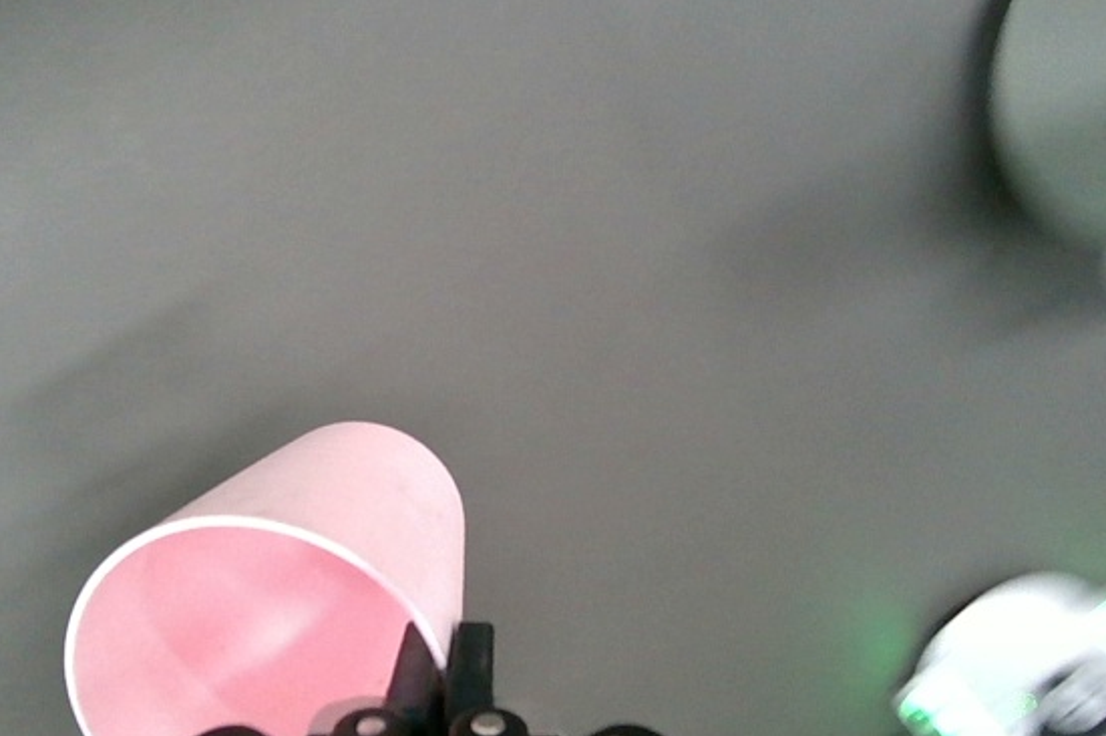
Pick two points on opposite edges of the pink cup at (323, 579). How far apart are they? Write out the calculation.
True span ≈ 10.7 cm
Edge pixels: (79, 719), (460, 501)
Span in pixels = √((460 − 79)² + (719 − 501)²) = 439 px
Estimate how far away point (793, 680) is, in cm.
68.0
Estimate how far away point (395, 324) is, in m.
0.54
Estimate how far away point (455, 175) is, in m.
0.50
